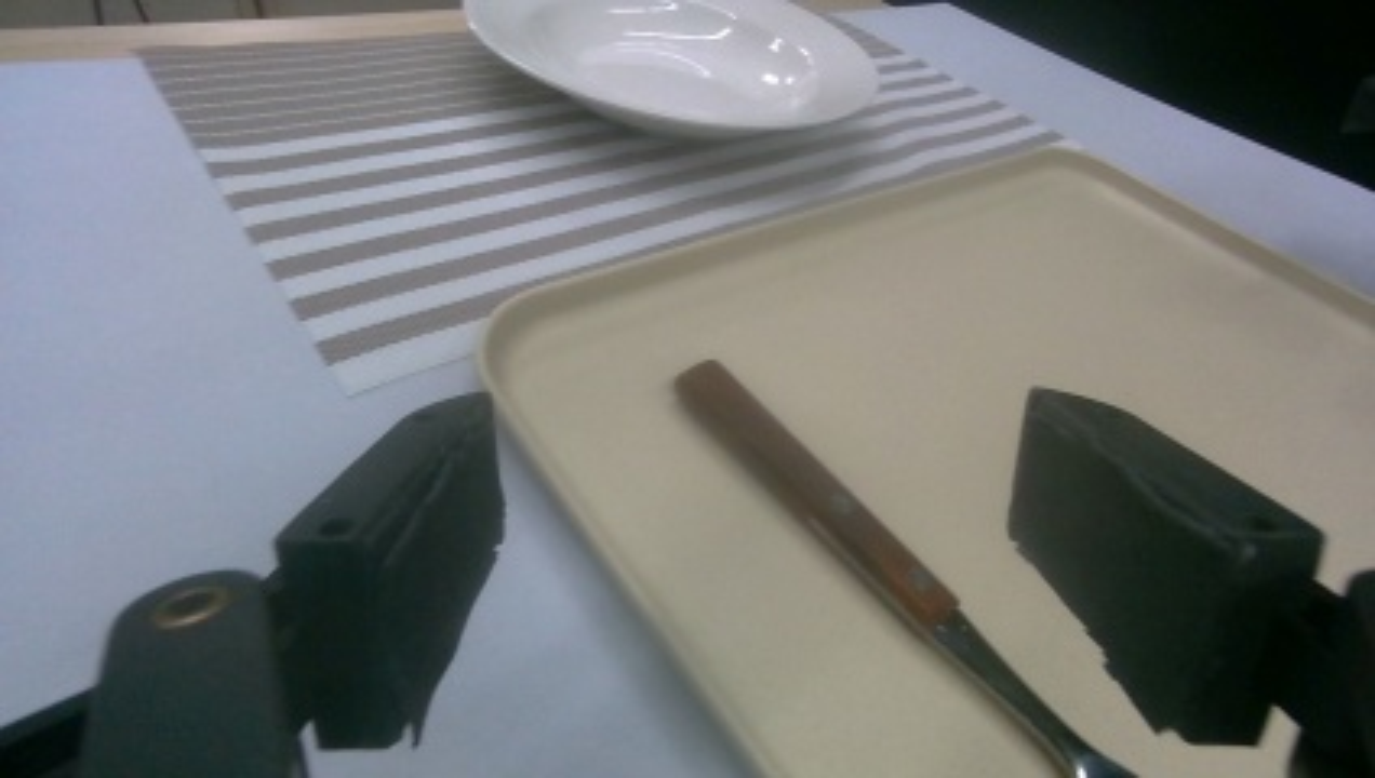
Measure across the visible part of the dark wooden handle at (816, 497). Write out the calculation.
Real size ≈ 9.9 cm
Opposite edges: (690, 371), (940, 620)
Apparent size = √((940 − 690)² + (620 − 371)²) = 353 px
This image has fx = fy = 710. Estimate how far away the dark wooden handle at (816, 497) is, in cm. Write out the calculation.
Distance from the camera = focal length × real size ÷ apparent size = 710 × 9.9 ÷ 353 = 19.9 cm
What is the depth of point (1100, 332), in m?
0.291
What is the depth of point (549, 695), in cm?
15.3
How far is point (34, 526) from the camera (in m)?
0.160
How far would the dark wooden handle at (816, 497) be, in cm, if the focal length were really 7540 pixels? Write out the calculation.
Distance from the camera = focal length × real size ÷ apparent size = 7540 × 9.9 ÷ 353 = 211.5 cm
